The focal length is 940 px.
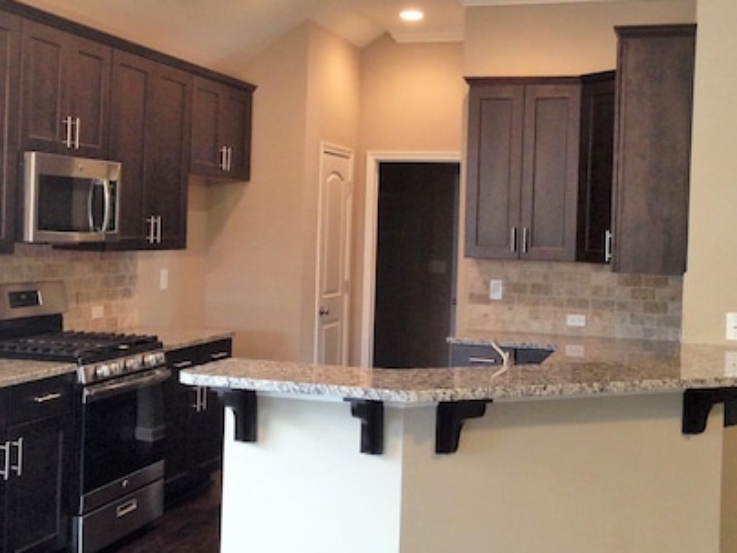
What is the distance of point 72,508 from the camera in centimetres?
407

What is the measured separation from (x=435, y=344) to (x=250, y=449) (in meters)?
5.34

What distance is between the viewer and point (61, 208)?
4.32 metres

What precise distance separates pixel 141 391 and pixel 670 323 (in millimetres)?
3060

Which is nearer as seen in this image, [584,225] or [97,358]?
[97,358]

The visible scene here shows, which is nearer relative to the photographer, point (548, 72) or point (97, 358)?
point (97, 358)

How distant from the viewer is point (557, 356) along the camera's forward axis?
489 cm

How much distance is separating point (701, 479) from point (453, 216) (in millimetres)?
4938

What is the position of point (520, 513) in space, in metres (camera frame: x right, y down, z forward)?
(0.47, 0.74, 2.94)

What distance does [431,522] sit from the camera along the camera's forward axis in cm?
279

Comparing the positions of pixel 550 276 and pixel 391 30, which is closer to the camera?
pixel 550 276

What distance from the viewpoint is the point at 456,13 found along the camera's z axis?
6.38 m

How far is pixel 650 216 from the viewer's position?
4.31 metres

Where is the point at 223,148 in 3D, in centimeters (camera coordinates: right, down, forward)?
(-93, -82, 600)

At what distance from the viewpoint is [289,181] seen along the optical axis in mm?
6360

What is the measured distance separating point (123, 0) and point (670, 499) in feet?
11.9

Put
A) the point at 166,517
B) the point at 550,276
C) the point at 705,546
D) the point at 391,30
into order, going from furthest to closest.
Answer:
1. the point at 391,30
2. the point at 550,276
3. the point at 166,517
4. the point at 705,546

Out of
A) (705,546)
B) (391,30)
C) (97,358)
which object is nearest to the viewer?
(705,546)

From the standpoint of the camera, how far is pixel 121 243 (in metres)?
4.97

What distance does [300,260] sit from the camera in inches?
250

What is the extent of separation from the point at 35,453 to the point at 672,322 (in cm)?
361

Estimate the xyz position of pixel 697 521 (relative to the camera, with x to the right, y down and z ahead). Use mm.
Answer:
(1135, 841, 3261)

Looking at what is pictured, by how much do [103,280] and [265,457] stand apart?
2.77 metres
